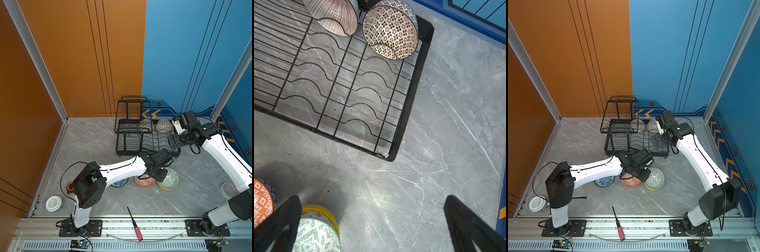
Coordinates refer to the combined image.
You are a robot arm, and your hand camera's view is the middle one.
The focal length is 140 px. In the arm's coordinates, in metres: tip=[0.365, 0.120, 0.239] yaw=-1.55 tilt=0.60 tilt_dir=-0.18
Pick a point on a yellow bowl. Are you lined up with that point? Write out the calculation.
Yellow bowl: pixel (323, 210)
Going straight down, the gripper lands at: (360, 158)
Error right in the image ≈ -0.066 m
Error up in the image ≈ -0.080 m
Image right, in the arm's axes = (cos(yaw), sin(yaw)) = (cos(-1.55), sin(-1.55)) = (0.021, -1.000)
Image up, in the arm's axes = (-sin(yaw), cos(yaw)) = (1.000, 0.021)
Move = error right · image right + error up · image up = -0.066 · (0.021, -1.000) + (-0.080) · (1.000, 0.021) = (-0.081, 0.064) m
Goal = tip + move = (0.365, 0.120) + (-0.081, 0.064) = (0.284, 0.184) m
Distance to move = √((-0.081)² + 0.064²) = 0.103 m
Lined up (within 0.02 m)? 0.103 ≥ 0.02, so no
